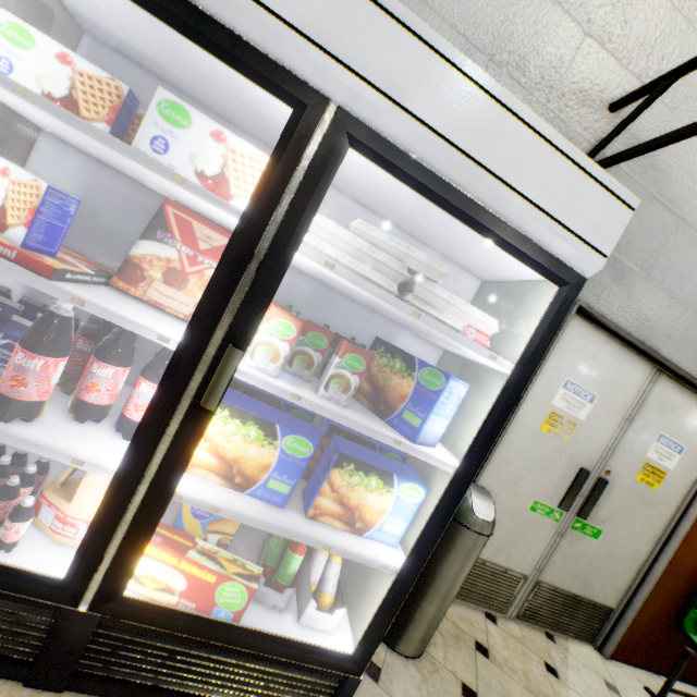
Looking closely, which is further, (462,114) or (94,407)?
(94,407)

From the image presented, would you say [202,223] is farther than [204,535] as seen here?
No

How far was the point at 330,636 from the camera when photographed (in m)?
1.44

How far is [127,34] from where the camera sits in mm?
1210

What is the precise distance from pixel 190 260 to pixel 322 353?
609 millimetres

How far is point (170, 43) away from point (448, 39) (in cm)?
149

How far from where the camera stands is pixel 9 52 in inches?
41.1

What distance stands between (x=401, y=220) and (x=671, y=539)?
3470mm

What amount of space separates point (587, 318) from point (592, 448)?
101 centimetres

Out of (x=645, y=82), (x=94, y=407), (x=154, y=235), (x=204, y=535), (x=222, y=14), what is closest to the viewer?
(x=222, y=14)

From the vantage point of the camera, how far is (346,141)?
100 cm

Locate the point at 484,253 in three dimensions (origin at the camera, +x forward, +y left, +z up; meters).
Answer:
(1.48, -0.57, 0.40)

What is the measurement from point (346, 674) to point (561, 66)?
3.17 metres

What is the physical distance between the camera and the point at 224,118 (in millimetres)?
1494

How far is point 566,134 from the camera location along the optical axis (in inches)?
81.7

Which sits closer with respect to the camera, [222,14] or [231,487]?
[222,14]

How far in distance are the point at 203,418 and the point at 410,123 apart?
1056mm

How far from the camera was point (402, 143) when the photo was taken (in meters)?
1.03

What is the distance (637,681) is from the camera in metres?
2.83

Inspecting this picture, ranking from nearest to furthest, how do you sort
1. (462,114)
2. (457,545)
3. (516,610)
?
(462,114) < (457,545) < (516,610)

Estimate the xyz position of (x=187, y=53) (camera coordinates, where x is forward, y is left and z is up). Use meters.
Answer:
(1.13, 0.52, 0.96)

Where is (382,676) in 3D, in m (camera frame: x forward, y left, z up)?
(1.73, -0.17, -1.63)

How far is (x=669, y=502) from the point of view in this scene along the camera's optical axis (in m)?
2.87
